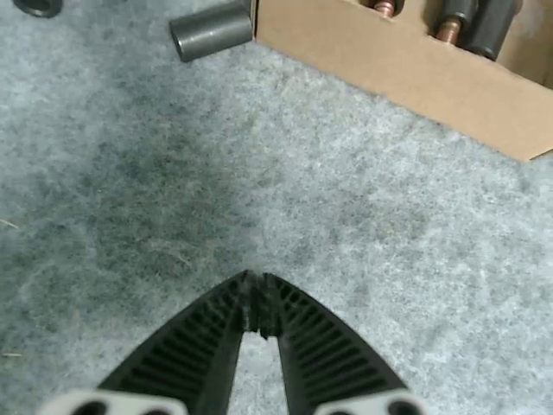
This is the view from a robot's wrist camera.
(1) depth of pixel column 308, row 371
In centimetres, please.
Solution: 8.8
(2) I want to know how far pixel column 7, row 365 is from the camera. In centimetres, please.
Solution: 14.1
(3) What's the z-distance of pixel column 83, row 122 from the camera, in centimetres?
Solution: 16.9
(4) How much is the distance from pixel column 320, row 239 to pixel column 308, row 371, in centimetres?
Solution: 8.5
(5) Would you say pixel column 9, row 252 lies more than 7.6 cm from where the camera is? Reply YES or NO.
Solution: YES
